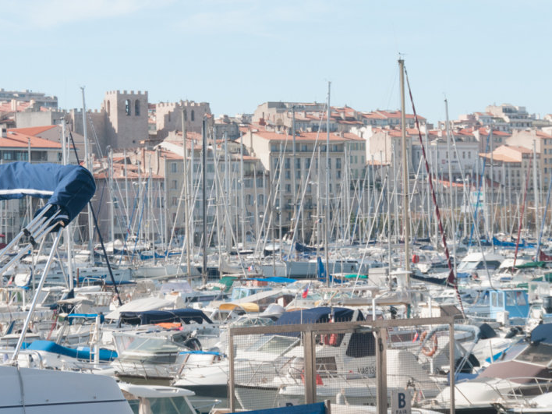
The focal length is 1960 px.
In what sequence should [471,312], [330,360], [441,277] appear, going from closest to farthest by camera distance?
[330,360] < [471,312] < [441,277]

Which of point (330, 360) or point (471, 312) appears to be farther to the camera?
point (471, 312)

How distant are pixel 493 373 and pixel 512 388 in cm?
222

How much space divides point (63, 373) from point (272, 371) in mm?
9081

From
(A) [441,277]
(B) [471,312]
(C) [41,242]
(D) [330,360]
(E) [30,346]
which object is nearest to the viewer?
(C) [41,242]

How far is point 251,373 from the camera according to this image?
23.3 meters

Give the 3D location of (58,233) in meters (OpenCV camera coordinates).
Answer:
(-1.69, 0.21, 15.25)

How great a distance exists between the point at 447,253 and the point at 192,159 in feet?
104

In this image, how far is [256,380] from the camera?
902 inches

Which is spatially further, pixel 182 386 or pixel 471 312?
pixel 471 312

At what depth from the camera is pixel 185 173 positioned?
69.4 metres

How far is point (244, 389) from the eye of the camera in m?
22.3

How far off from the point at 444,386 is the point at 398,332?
4.89m

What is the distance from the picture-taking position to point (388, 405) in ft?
63.5

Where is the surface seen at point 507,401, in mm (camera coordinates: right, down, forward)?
(2653, 2237, 22565)

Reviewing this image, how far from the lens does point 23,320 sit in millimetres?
41465

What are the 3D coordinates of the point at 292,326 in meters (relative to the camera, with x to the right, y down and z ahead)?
(0.15, 1.08, 17.77)

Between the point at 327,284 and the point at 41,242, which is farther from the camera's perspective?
the point at 327,284

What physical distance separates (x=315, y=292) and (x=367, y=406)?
28.0 meters

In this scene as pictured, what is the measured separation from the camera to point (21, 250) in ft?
48.5

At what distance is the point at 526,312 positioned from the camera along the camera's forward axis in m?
47.9

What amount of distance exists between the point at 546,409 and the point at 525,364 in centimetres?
306

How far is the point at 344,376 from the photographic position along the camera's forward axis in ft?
73.2
